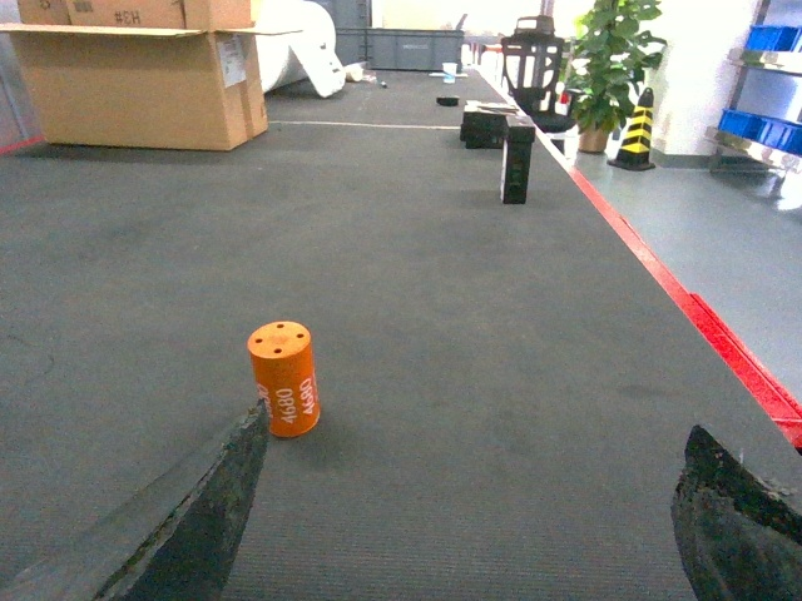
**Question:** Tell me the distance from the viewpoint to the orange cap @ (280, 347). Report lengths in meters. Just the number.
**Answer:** 0.357

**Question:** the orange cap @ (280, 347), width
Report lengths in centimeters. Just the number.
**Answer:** 4.1

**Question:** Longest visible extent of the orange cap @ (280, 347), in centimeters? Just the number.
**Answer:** 9.0

